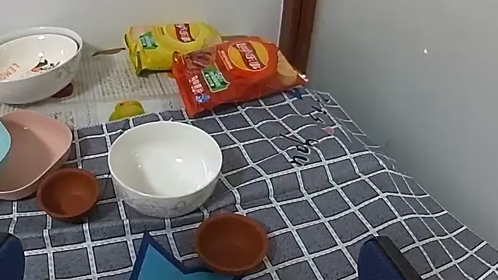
**Does the pink plate at column 40, row 140 appear to the left or to the right of the white bowl at column 164, row 166 in the frame?**
left

**Does the white bowl at column 164, row 166 come in narrower than 3 in? Answer yes or no.**
no

